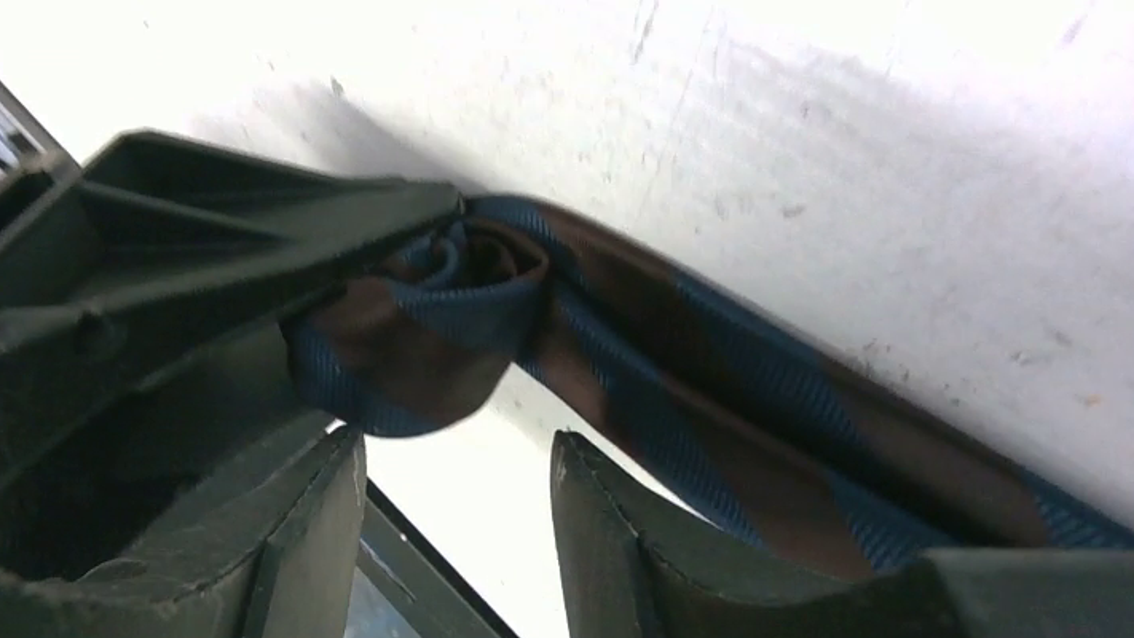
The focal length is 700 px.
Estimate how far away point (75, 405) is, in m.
0.119
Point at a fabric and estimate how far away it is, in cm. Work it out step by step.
Location: (811, 463)
Endpoints: (348, 285), (1109, 518)
Size in the image = sqrt((1109 - 348)**2 + (518 - 285)**2) = 796 px
Real size ~ 13.0 cm
Distance from the camera = focal length * real size / size in the image = 700 * 13.0 / 796 = 11.4 cm
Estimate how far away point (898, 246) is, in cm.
9.8
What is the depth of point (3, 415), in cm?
11.0
